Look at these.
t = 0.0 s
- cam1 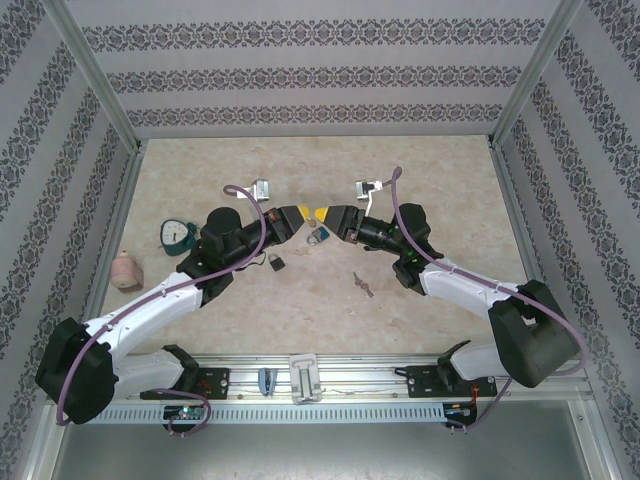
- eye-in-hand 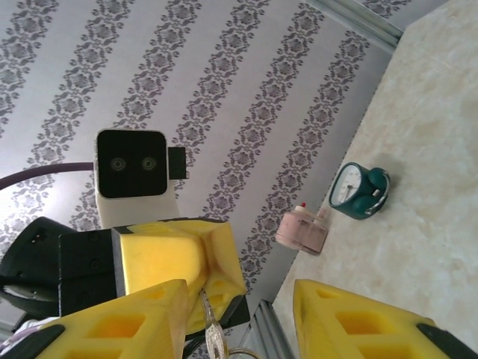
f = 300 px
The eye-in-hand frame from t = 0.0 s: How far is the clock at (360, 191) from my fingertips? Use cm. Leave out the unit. 40.8
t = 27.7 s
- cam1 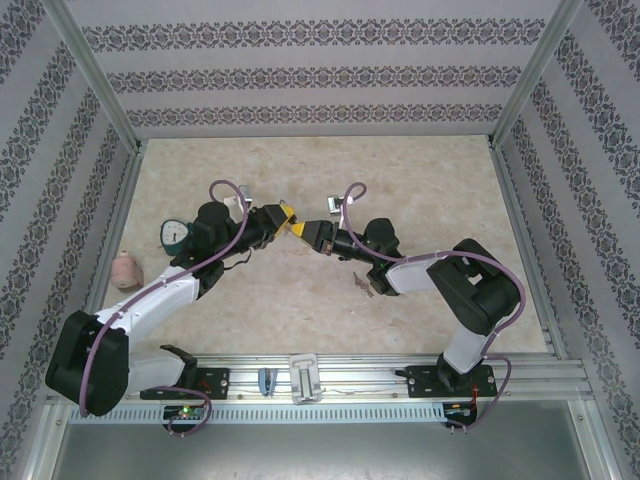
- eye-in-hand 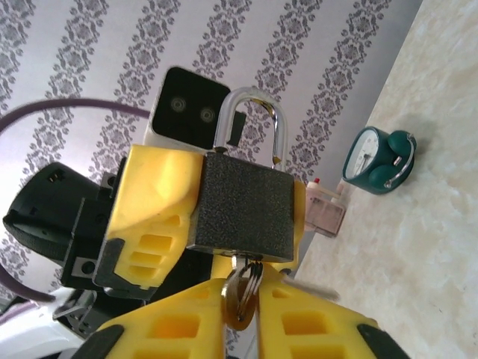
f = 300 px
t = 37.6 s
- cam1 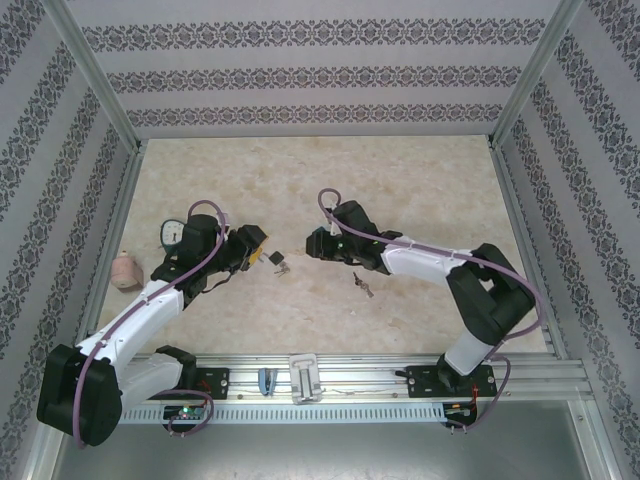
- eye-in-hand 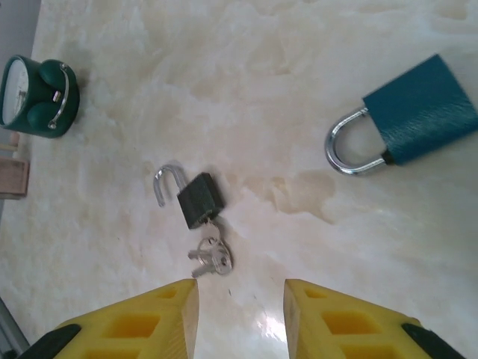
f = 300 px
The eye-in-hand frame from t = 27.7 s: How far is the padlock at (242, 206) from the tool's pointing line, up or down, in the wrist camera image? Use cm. up by 3.0
